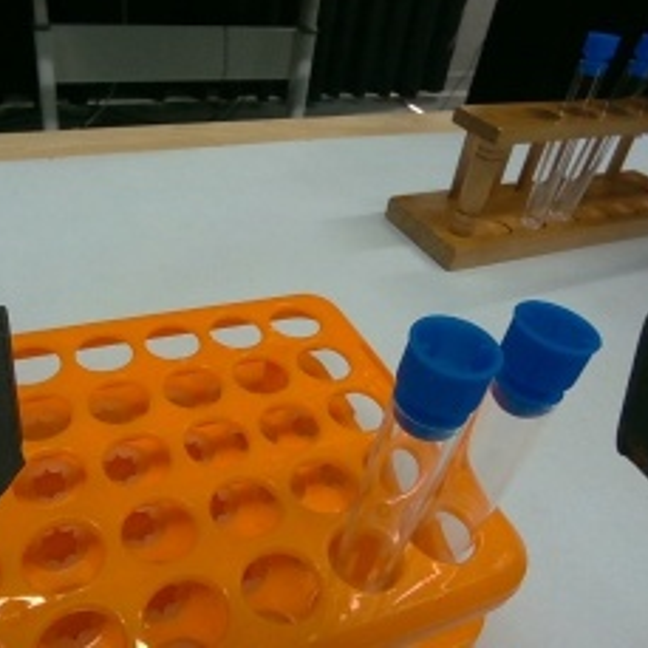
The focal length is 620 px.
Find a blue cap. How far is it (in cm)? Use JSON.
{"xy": [448, 366], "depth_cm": 10.9}
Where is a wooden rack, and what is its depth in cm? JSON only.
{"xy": [462, 222], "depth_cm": 35.5}
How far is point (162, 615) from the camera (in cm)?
13.6
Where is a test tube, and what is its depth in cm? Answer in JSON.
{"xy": [598, 46], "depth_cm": 33.3}
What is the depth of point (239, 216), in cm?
38.1
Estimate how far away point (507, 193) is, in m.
0.421
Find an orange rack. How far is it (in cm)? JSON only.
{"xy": [205, 408], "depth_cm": 18.2}
